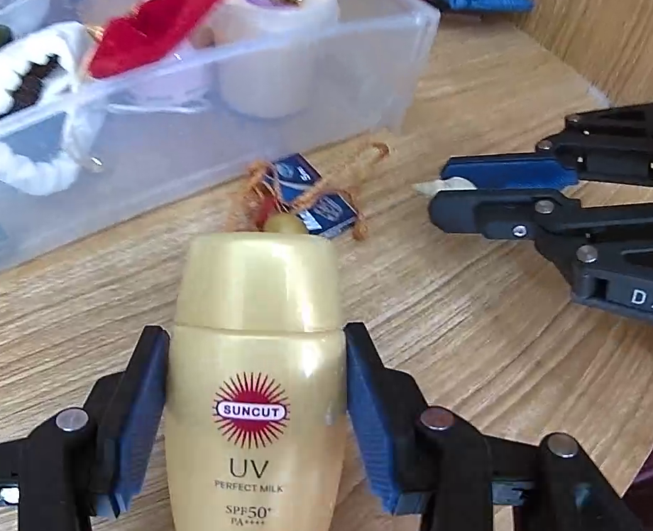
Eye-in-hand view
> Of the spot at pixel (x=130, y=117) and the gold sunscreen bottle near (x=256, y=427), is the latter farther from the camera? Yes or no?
no
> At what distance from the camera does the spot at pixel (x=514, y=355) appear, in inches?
roughly 7.0in
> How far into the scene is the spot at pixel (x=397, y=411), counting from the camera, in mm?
roughly 86mm
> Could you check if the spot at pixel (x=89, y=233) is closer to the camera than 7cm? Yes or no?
no
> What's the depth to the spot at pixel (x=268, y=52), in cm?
roughly 14.5cm
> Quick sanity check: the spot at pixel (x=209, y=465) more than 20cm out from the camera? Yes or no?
no
